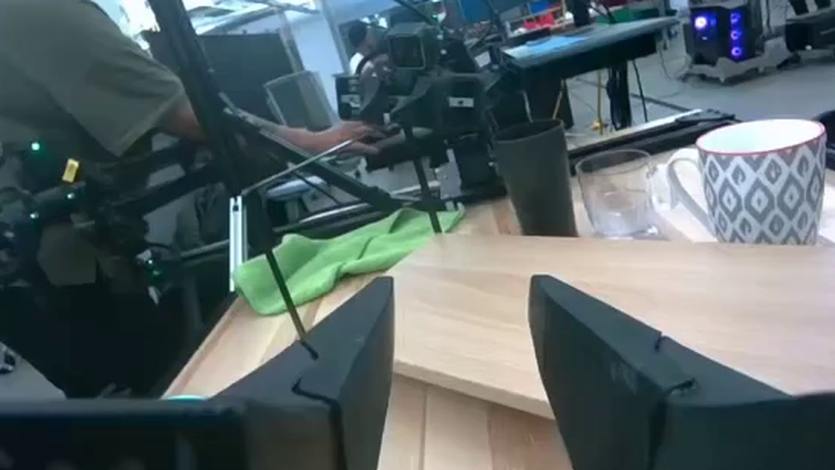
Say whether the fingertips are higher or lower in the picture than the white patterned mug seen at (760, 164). The fingertips are lower in the picture.
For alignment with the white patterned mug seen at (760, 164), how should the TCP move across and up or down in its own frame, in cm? It's 24.5cm right and 4.2cm down.
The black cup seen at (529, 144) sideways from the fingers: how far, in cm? Just about 10.6cm right.
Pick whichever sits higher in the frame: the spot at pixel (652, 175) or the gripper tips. The spot at pixel (652, 175) is higher in the frame.
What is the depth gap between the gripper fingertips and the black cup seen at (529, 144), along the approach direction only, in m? 0.400m in the pointing direction.
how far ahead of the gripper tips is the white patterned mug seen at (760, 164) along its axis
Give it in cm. That'd be 25.7cm.
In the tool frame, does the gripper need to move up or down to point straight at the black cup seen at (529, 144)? It's down.
